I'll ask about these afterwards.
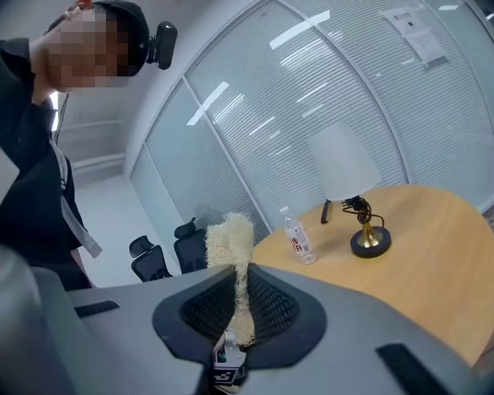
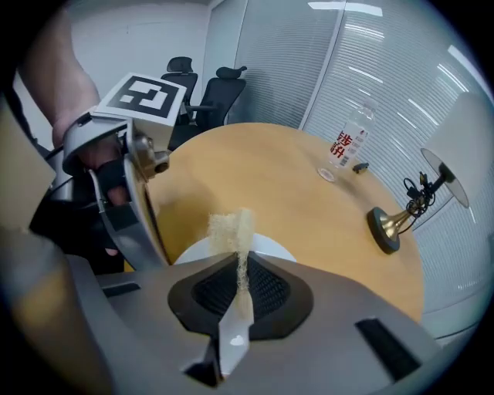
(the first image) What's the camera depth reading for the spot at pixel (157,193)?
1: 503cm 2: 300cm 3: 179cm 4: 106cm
3: 179cm
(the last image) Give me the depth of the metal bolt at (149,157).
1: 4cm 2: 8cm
2: 8cm
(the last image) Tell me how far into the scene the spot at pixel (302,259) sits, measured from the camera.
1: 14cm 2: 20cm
1: 14cm
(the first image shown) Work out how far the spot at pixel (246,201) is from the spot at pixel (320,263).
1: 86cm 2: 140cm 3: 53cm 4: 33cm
1: 86cm
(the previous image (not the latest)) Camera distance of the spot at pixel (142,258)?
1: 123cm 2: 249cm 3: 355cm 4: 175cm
1: 123cm
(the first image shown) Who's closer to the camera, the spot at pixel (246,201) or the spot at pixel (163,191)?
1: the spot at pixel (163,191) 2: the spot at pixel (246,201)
2: the spot at pixel (246,201)
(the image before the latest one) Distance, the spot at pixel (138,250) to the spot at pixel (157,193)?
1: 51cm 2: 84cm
2: 84cm
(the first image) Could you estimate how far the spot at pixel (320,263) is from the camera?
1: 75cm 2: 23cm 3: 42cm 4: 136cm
3: 42cm
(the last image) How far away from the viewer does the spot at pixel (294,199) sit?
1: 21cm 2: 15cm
1: 21cm
